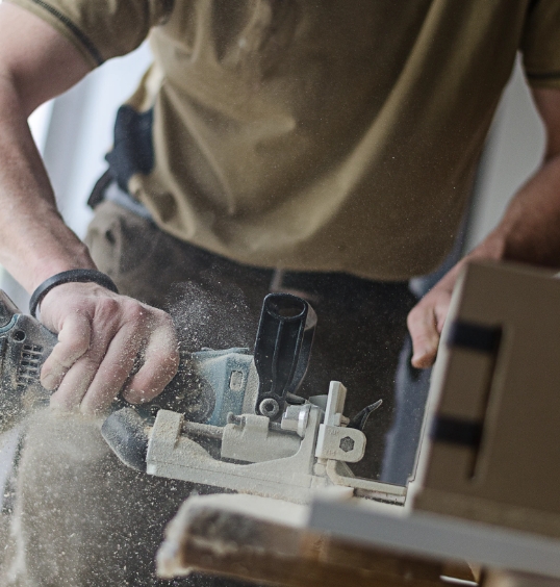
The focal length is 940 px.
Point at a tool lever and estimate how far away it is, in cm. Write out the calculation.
Position in the image: (282, 350)
Opposite edges: (271, 418), (290, 295)
Span in pixels = sqrt((290 - 271)^2 + (418 - 295)^2) = 124 px
Actual span: about 9.9 cm
Distance = focal length * actual span / span in pixels = 940 * 9.9 / 124 = 75.0 cm
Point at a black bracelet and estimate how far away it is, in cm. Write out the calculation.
Position in the image: (69, 279)
Opposite edges: (31, 296), (107, 275)
Span in pixels = sqrt((107 - 31)^2 + (296 - 275)^2) = 79 px
Actual span: about 6.3 cm
Distance = focal length * actual span / span in pixels = 940 * 6.3 / 79 = 75.0 cm
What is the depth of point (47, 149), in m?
0.772
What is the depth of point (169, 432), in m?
0.695
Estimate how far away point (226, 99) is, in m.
0.771
